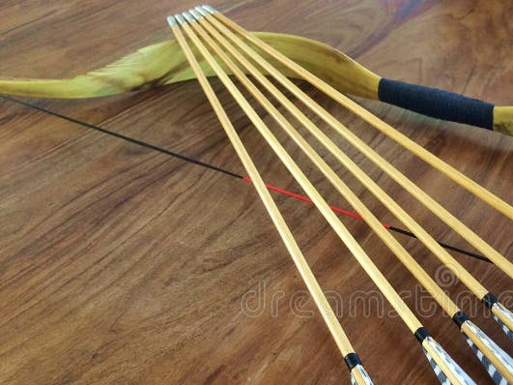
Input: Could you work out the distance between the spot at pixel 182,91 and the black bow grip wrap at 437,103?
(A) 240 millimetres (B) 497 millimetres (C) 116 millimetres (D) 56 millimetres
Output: A
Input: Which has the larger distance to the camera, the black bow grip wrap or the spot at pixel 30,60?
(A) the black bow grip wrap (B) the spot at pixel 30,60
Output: B
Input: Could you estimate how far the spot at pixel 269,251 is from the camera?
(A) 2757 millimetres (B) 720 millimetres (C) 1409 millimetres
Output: B
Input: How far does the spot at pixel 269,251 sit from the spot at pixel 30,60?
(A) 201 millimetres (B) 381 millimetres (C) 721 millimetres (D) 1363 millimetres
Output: B
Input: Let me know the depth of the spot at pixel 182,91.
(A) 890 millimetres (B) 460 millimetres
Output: A
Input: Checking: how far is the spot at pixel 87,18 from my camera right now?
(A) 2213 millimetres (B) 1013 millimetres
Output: B
